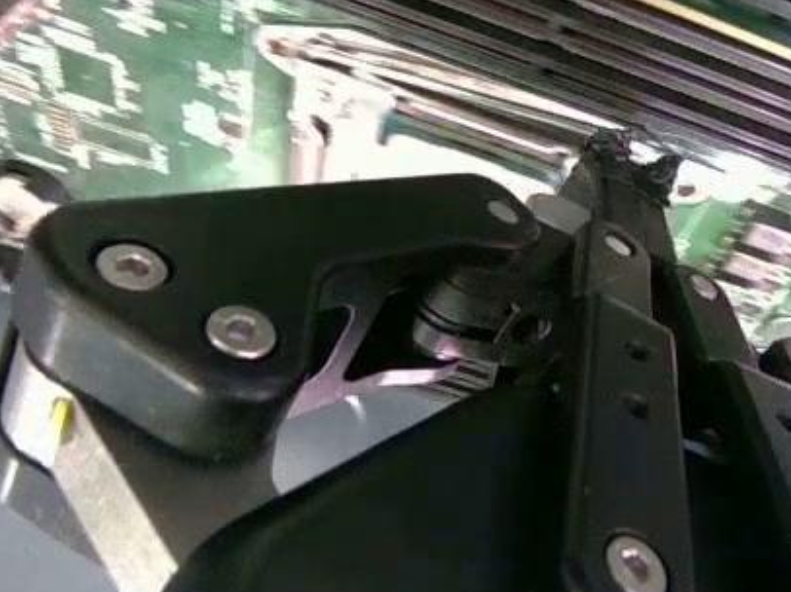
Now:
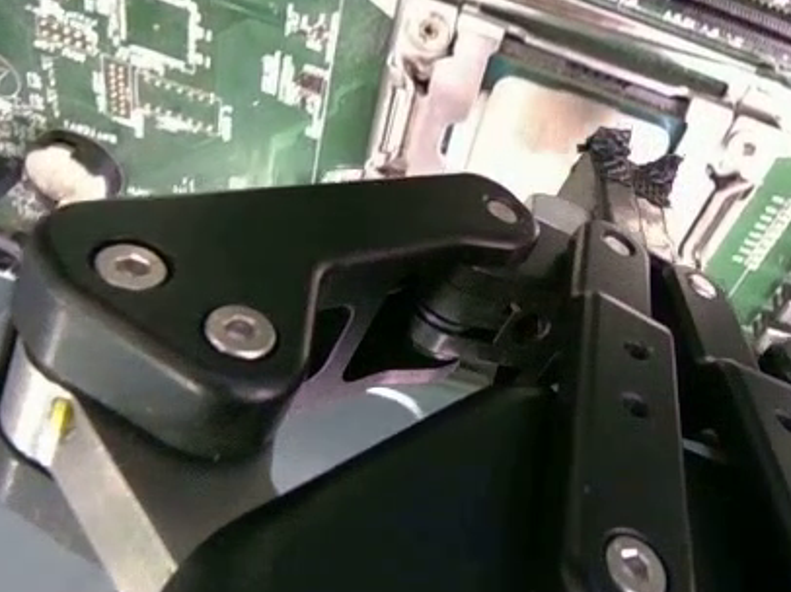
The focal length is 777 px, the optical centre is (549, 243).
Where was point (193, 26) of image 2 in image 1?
[120, 78]
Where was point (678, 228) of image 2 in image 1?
hidden
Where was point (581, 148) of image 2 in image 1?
hidden
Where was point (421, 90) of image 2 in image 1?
[326, 141]
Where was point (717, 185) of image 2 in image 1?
hidden
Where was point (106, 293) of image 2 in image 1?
on the gripper
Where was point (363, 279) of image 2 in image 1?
on the gripper
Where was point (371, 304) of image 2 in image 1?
on the gripper
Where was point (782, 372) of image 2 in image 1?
on the gripper
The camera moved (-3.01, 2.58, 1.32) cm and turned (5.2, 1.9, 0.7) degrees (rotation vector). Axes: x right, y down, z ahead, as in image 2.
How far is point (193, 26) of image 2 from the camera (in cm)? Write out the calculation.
Same point in image 1: (120, 78)
Lens distortion: small
Without the rotation = (120, 78) rotated by (-5.2, -1.9, -0.7) degrees = (91, 153)
Parallax in y = 153 - 26 = 127 px
Pixels from centre = 153 - 243 = -90 px
Depth = (focal length * move down - pixels from centre * move ahead) / parallax = (777 * 2.58 - (-90) * 1.32) / 127 = (2004.66 - (-118.8)) / 127 = 2123.46 / 127 = 16.7 cm
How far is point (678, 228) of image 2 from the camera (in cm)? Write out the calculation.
Same point in image 1: hidden, so can't triangulate
Depth: about 17.7 cm
